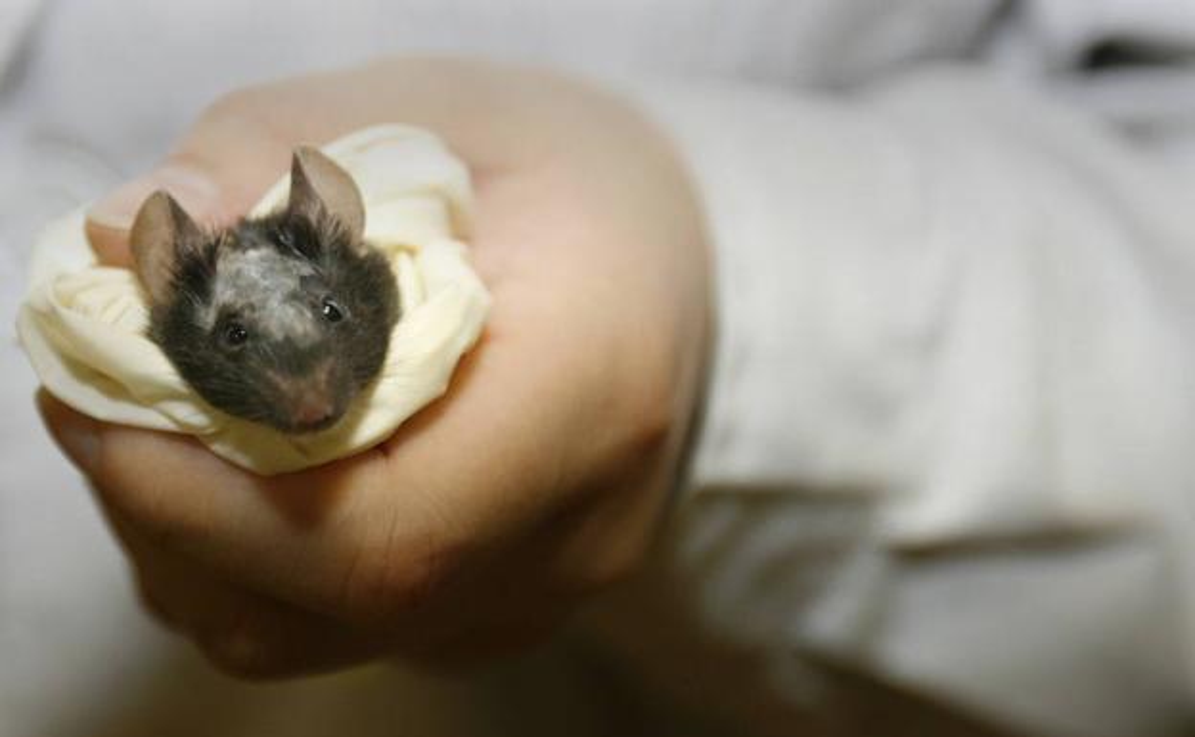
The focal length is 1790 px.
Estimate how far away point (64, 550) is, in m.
0.24
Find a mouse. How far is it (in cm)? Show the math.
Position in the image: (272, 299)
Edge pixels: (131, 234), (383, 353)
Size in the image = √((383 - 131)² + (353 - 234)²) = 279 px
Physical size ≈ 3.3 cm
Distance = focal length × physical size / size in the image = 1790 × 3.3 / 279 = 21.2 cm
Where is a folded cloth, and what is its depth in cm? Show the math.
Position in the image: (156, 397)
Edge pixels: (41, 374), (466, 263)
Size in the image = √((466 - 41)² + (374 - 263)²) = 439 px
Physical size ≈ 5.4 cm
Distance = focal length × physical size / size in the image = 1790 × 5.4 / 439 = 22.0 cm
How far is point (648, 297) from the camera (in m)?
0.29
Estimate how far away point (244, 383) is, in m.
0.21
